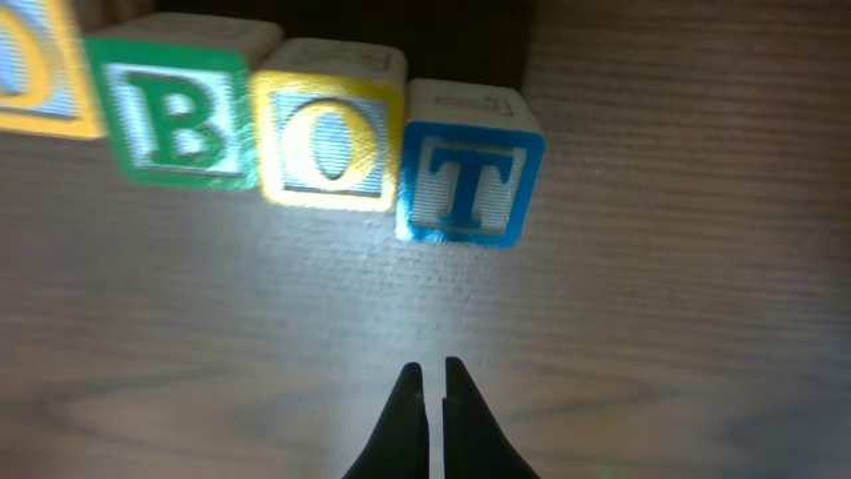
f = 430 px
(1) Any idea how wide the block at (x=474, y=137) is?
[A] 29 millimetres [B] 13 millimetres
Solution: A
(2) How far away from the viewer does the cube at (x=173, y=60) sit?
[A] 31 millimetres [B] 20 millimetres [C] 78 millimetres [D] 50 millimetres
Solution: C
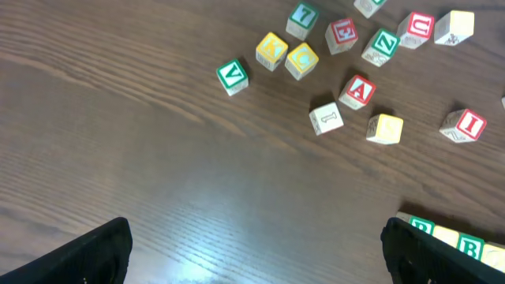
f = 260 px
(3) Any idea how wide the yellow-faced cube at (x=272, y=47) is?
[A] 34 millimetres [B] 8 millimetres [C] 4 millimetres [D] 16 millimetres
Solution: A
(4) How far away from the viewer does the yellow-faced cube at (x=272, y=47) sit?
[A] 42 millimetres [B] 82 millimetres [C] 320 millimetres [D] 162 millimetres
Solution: C
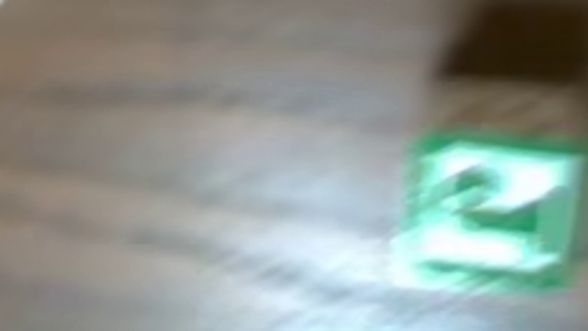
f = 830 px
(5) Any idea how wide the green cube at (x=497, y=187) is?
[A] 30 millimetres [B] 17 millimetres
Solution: A
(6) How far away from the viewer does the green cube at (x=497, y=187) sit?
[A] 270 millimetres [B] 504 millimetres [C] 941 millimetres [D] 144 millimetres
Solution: D
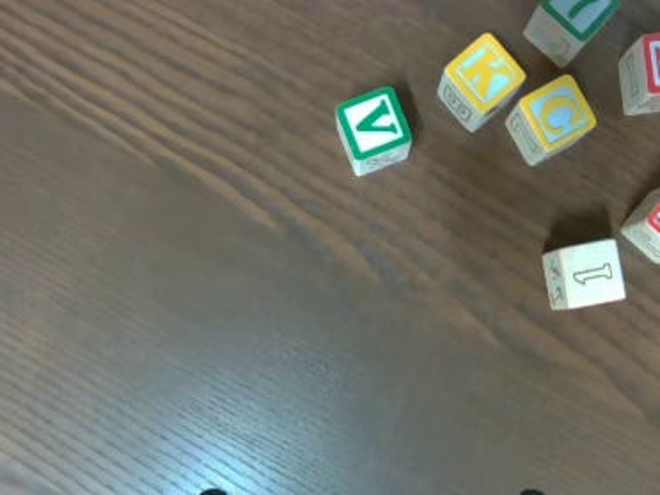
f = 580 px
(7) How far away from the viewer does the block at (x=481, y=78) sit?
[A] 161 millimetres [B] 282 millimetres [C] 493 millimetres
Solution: B
